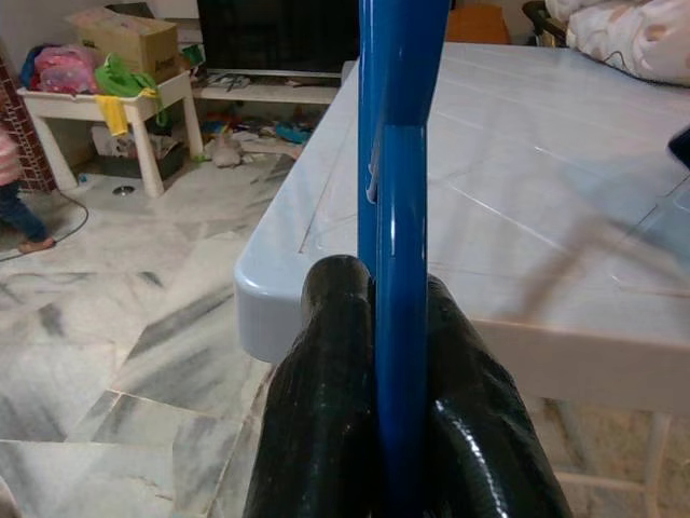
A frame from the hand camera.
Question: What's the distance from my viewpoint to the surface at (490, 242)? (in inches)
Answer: 9.2 inches

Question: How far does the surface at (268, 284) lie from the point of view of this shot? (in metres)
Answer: 0.186 metres

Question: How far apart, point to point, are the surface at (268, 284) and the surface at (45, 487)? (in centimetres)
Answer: 93.5 centimetres

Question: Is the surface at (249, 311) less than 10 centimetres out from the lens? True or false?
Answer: false

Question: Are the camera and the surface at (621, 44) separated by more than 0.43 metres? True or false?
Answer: true

